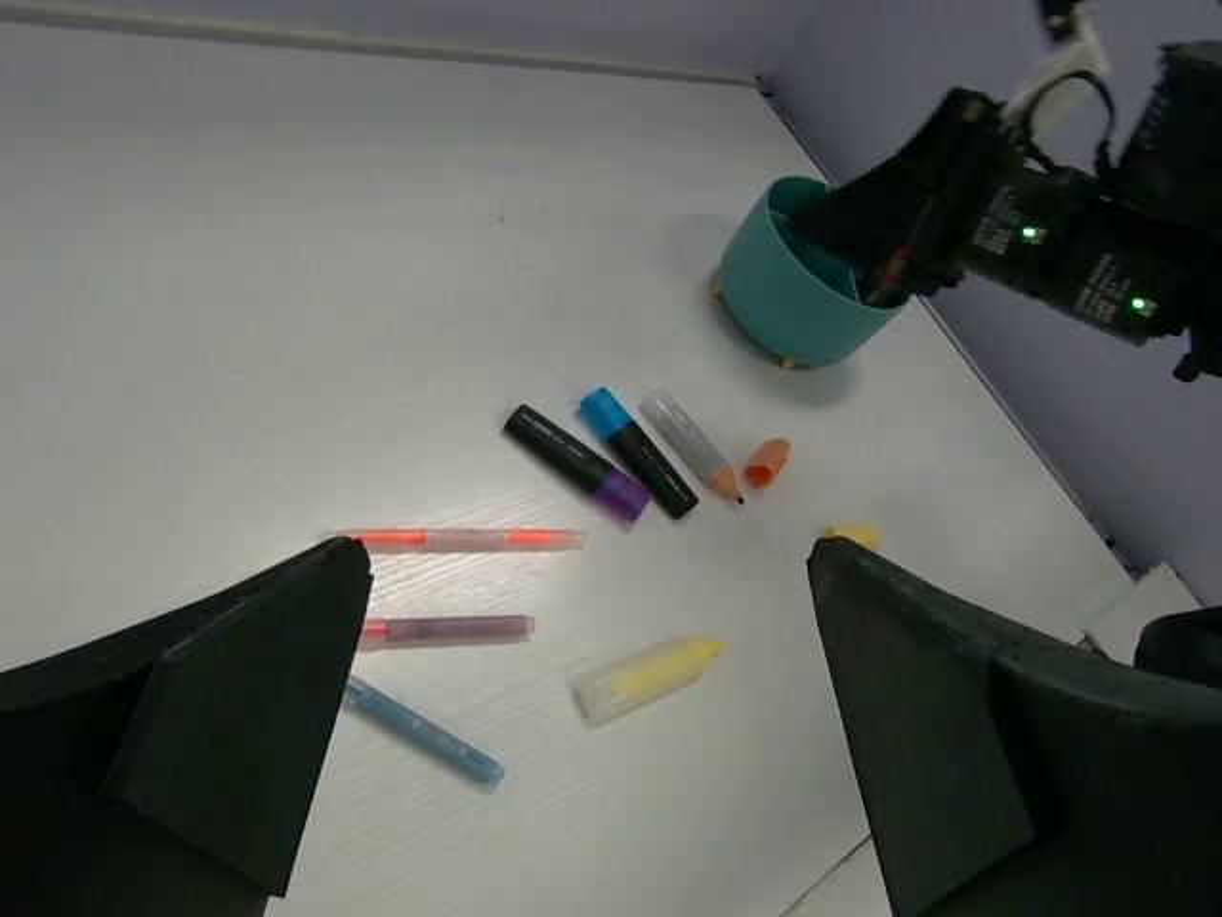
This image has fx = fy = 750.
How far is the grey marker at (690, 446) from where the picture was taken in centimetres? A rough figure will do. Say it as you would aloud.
Fifty-three centimetres.
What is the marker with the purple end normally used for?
Writing, drawing or highlighting.
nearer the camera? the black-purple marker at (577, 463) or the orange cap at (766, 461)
The black-purple marker.
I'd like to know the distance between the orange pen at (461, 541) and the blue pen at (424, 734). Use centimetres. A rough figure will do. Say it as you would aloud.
Eleven centimetres.
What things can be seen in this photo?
Several markers and pens, an orange cap, a small yellow object, a teal container and black robot grippers can be seen on or above a white table.
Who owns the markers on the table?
Can't tell from the photo.
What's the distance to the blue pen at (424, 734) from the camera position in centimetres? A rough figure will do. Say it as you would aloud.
Thirty-six centimetres.
